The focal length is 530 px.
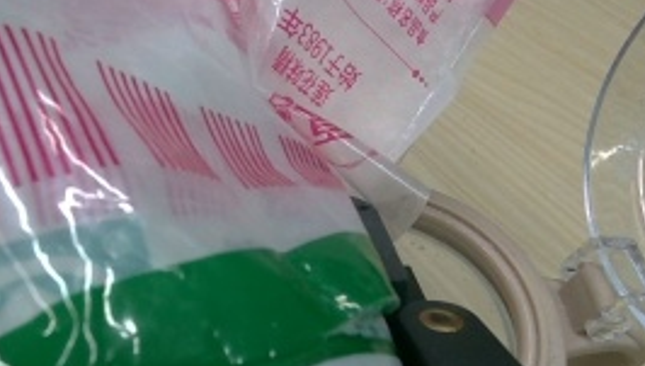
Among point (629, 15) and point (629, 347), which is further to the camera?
point (629, 15)

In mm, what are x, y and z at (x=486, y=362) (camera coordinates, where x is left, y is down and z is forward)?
(-21, 23, 69)

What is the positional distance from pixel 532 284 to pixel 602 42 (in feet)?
0.999

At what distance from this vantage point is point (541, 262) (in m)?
0.246

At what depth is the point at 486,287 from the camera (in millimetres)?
122

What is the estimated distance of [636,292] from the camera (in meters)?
0.120

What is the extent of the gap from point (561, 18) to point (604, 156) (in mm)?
303

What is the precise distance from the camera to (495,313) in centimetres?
11.9

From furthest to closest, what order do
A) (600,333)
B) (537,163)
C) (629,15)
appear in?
(629,15) → (537,163) → (600,333)

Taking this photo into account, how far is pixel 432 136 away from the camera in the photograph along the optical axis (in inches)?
11.53

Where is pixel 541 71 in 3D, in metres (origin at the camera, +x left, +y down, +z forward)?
(-0.136, -0.069, 0.344)

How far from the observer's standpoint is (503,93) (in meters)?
0.325

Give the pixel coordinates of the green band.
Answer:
(129, 350)

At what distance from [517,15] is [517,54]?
0.159 ft

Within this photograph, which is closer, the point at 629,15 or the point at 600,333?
the point at 600,333

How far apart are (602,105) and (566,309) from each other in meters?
0.049

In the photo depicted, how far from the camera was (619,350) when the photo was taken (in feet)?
0.437

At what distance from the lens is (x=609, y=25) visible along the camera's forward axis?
0.389 meters
